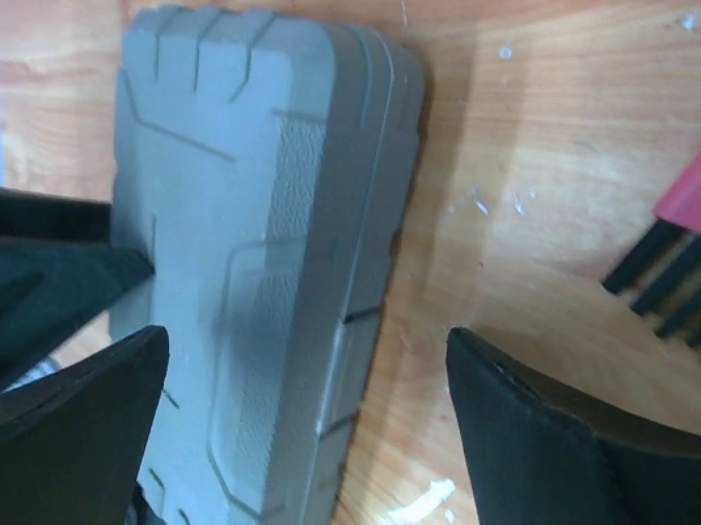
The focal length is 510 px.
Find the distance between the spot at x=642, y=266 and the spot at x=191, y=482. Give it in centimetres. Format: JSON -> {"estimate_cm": 15.5}
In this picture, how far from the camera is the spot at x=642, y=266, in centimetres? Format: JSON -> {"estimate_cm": 11.2}
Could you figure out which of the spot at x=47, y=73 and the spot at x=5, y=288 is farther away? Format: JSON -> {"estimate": "spot at x=47, y=73"}
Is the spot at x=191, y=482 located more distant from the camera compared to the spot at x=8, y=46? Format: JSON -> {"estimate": false}
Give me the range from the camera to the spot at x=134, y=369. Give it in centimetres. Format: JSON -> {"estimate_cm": 12.1}
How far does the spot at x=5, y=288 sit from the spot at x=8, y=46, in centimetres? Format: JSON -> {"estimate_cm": 40.5}
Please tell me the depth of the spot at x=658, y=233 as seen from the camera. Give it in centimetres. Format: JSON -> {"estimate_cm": 10.9}
